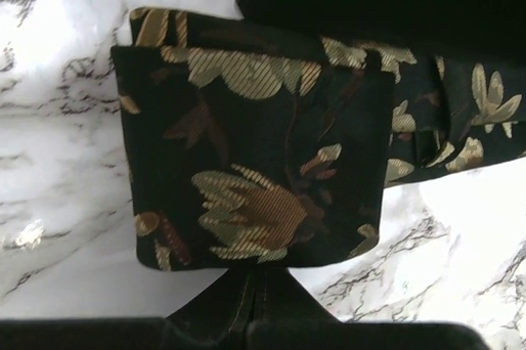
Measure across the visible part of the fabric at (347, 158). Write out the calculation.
Physical size: about 5.7 cm
Opposite edges: (332, 262), (364, 41)
Size in the image = sqrt((364 - 332)^2 + (262 - 41)^2) = 223 px
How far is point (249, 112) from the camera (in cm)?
8.7
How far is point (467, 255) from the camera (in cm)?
21.0
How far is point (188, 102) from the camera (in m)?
0.085
